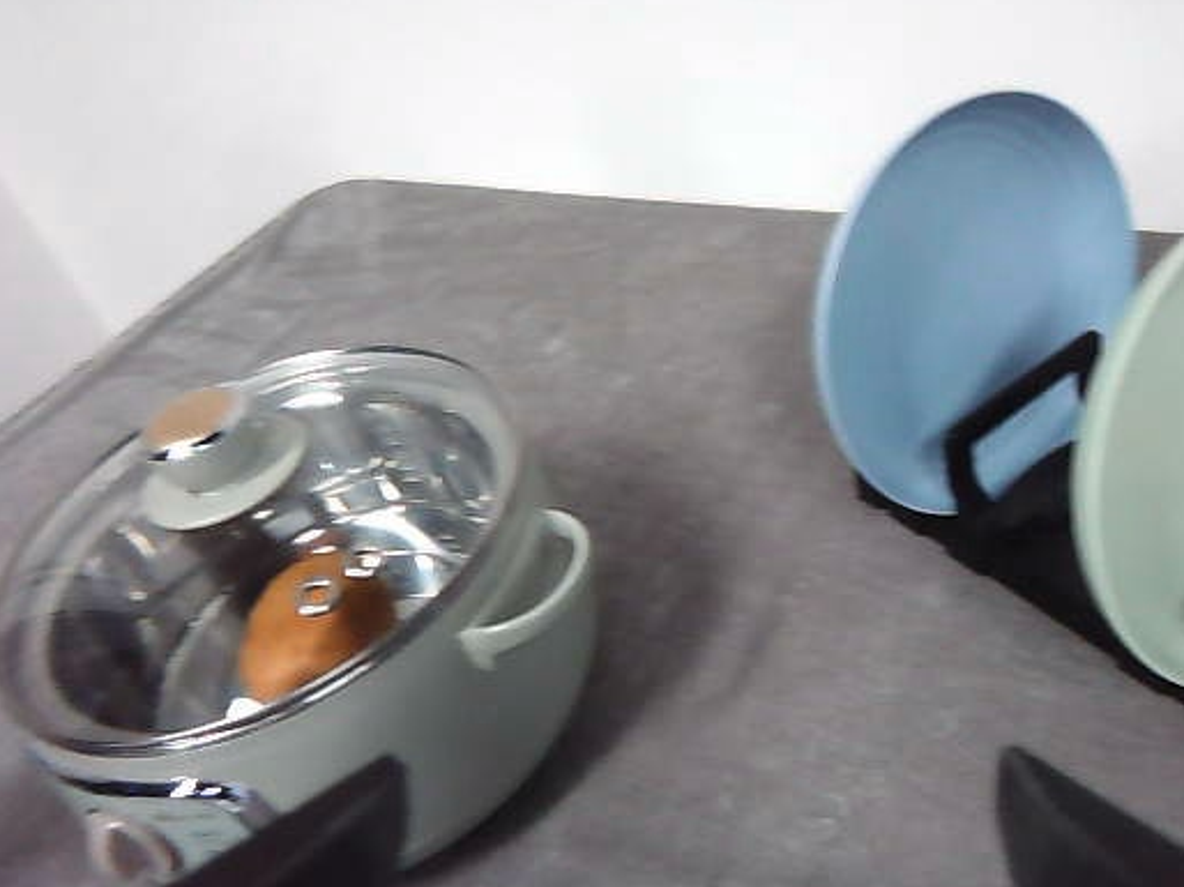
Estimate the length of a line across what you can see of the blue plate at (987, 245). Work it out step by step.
True span ≈ 19.7 cm
Edge pixels: (835, 435), (1092, 133)
Span in the image = sqrt((1092 - 835)^2 + (435 - 133)^2) = 397 px
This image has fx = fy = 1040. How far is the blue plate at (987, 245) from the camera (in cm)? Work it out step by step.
Depth = focal length * true span / span in the image = 1040 * 19.7 / 397 = 51.6 cm
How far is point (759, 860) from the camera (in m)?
0.446
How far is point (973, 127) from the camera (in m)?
0.486
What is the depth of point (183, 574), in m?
0.546
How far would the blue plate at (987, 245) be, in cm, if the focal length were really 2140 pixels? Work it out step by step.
Depth = focal length * true span / span in the image = 2140 * 19.7 / 397 = 106.2 cm
